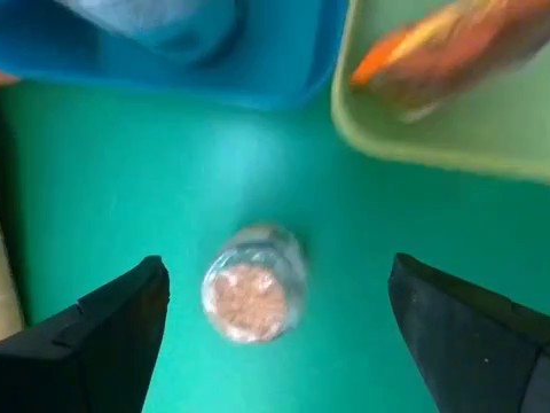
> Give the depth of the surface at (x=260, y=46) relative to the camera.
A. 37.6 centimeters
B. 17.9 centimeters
B
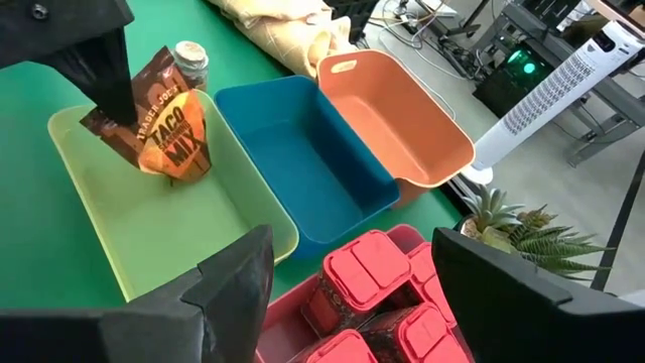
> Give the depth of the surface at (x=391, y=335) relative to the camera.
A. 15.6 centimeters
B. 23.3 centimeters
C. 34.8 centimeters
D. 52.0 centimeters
B
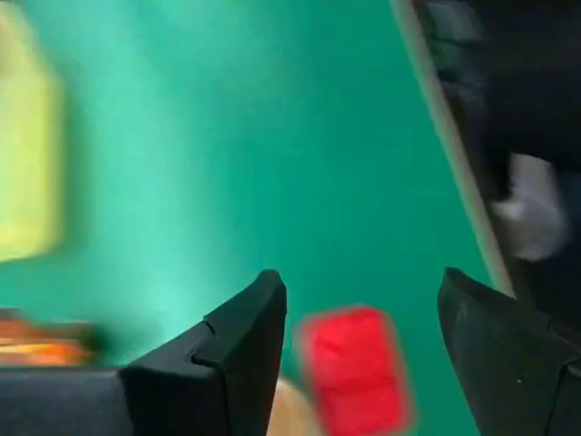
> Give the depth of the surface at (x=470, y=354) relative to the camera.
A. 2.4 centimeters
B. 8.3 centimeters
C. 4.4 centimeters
B
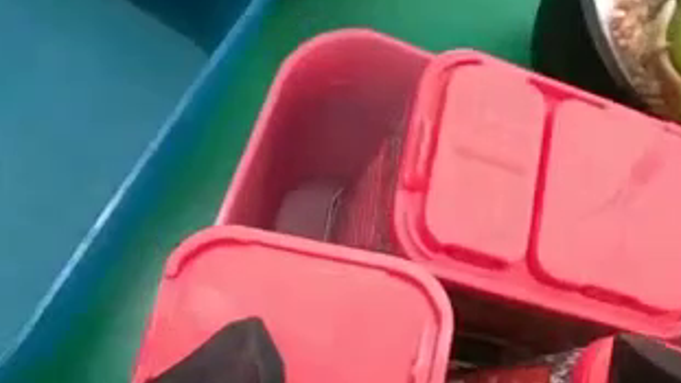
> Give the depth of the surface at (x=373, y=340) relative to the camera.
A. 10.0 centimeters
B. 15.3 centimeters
A
